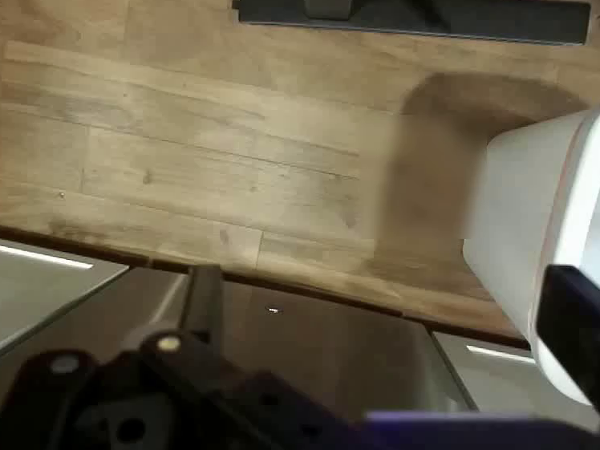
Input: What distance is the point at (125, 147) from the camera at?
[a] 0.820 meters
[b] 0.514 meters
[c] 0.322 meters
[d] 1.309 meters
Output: d
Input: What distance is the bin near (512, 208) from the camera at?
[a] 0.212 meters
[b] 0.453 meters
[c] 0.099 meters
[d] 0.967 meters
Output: d
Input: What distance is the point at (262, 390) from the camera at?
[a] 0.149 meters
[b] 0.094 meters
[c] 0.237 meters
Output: b
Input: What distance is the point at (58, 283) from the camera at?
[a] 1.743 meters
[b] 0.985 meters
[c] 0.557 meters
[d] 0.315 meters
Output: b
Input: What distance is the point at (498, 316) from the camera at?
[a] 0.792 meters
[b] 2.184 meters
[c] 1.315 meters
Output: c
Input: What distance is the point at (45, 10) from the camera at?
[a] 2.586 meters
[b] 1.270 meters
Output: b
